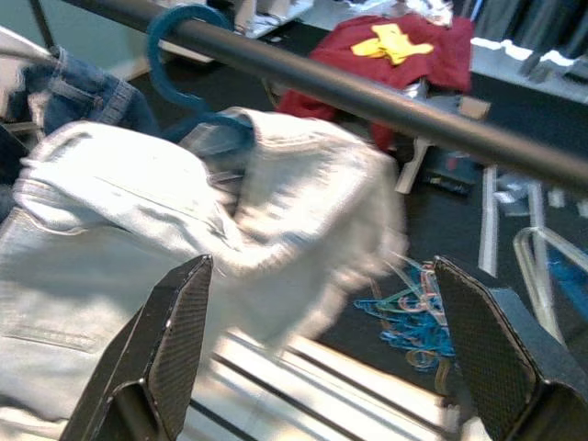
more distant: point (53, 85) or point (163, 346) = point (53, 85)
farther-by point (378, 20) vs point (476, 303) (cm) = 123
point (100, 412) camera distance (cm) = 6
camera depth of point (325, 394) (cm) = 91
point (175, 378) depth estimate (cm) = 8
line length point (476, 303) to point (163, 346) (cm) = 7
Distance (point (325, 394), point (100, 412)) (cm) = 94
point (175, 378) to point (53, 85) straight line (cm) = 36
